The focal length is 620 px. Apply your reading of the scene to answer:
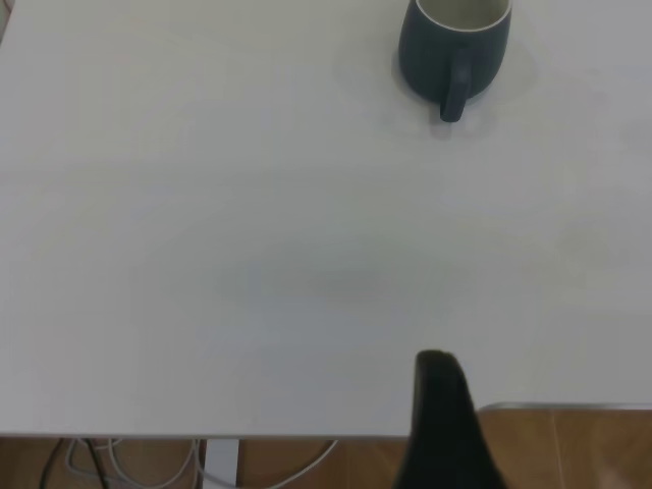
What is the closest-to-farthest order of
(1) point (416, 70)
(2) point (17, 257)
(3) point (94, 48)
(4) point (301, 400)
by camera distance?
(4) point (301, 400), (2) point (17, 257), (1) point (416, 70), (3) point (94, 48)

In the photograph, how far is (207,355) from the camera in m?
0.450

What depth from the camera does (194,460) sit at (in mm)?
1306

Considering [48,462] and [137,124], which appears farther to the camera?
[48,462]

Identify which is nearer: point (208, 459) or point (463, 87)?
point (463, 87)

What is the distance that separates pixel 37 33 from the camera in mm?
581

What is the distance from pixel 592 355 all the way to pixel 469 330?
0.088 metres

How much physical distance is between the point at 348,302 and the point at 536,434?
1.057 metres

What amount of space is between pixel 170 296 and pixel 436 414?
393mm

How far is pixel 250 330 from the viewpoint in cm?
45.8

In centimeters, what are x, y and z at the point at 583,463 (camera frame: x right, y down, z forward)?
(53.3, 45.0, 134.2)

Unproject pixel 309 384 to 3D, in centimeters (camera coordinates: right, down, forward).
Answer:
(-1.7, 9.4, 44.1)

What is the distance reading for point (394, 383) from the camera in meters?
0.109

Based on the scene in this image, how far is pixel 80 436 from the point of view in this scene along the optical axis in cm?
42.7

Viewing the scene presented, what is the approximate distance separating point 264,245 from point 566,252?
9.30 inches

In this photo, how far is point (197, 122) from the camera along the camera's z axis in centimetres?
53.9

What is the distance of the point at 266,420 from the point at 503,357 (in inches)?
6.88

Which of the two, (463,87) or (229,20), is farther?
(229,20)

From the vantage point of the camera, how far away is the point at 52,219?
496 millimetres

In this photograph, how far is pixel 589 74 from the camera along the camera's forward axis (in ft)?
1.864

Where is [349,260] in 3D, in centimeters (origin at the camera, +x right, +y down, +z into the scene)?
(1.3, 0.7, 48.4)

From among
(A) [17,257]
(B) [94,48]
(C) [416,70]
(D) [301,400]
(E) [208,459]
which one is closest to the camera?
(D) [301,400]

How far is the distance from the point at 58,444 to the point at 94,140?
101.0 centimetres
